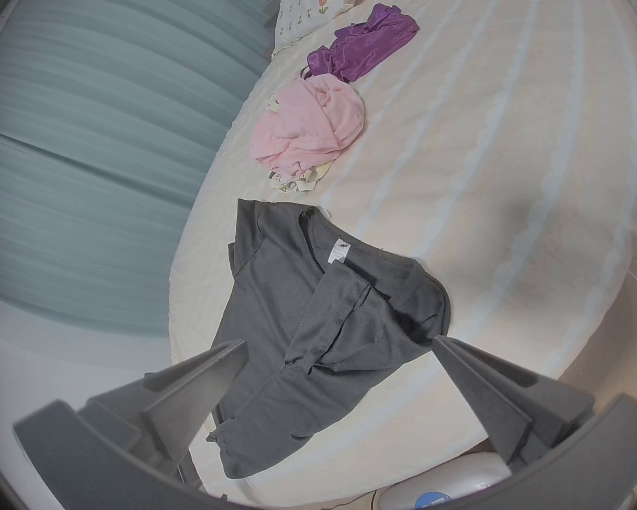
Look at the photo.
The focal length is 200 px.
**Question:** depth of the spot at pixel (349,57)
Roughly is fine.
**Answer:** 0.27 meters

**Question:** need distance the spot at pixel (347,110) to the spot at pixel (349,262)
Roughly is fine.
**Answer:** 0.21 meters

**Question:** checking depth order, the spot at pixel (204,357) or the spot at pixel (347,110) nearer the camera?
**Answer:** The spot at pixel (204,357)

**Question:** Does the spot at pixel (167,163) appear deeper in the image than the spot at pixel (360,201)? (Y/N)
**Answer:** Y

**Question:** The spot at pixel (458,71) — depth? Roughly is fine.
**Answer:** 0.16 meters

